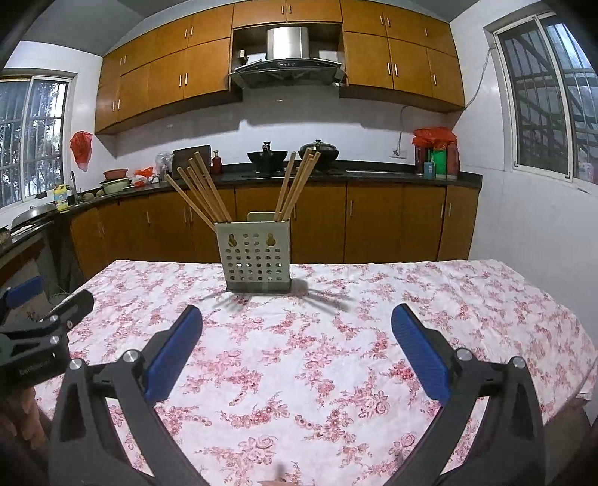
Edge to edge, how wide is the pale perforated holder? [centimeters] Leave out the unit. 12.9
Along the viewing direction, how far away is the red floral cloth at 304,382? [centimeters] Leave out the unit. 24.0
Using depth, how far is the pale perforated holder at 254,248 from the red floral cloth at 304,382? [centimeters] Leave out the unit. 24.0
